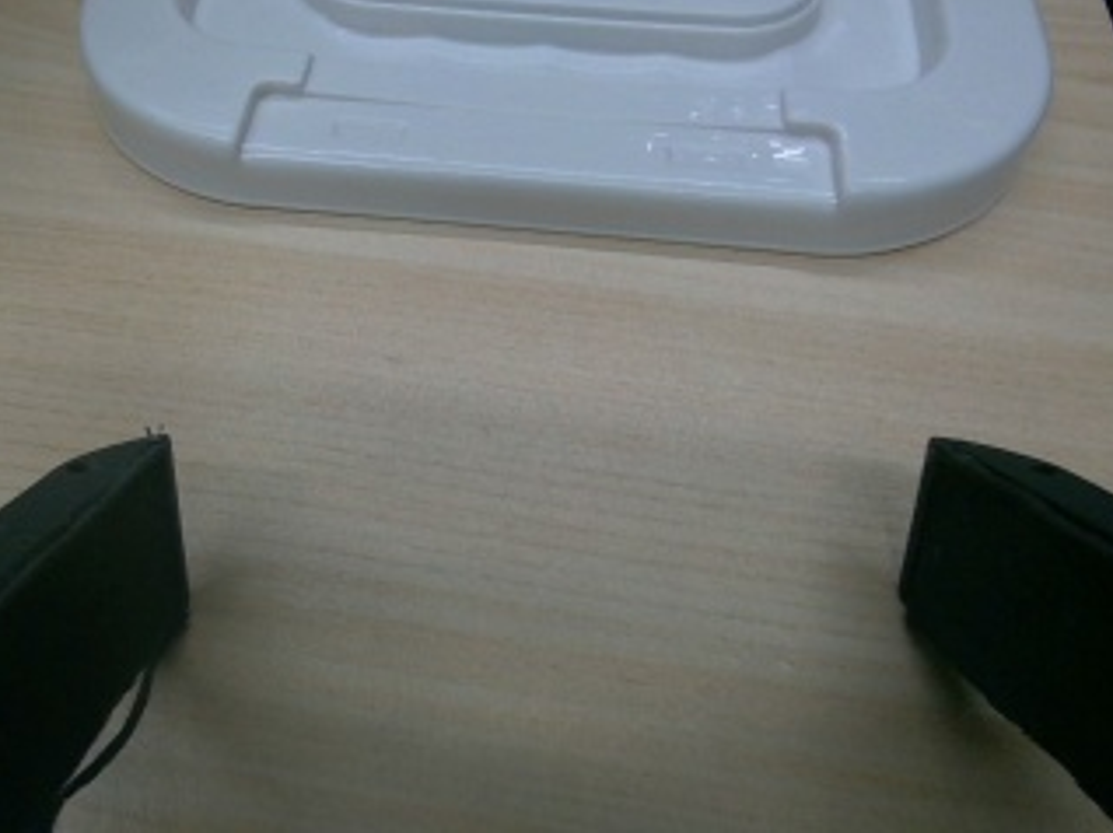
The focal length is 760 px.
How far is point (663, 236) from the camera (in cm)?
12.4
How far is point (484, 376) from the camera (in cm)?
11.4
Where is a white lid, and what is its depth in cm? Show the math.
Location: (572, 99)
Edges: (110, 124), (1037, 124)
Span in pixels = 1037 - 110 = 927 px
Real span ≈ 15.1 cm
Distance = focal length * real span / span in pixels = 760 * 15.1 / 927 = 12.4 cm
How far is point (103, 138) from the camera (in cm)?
13.8
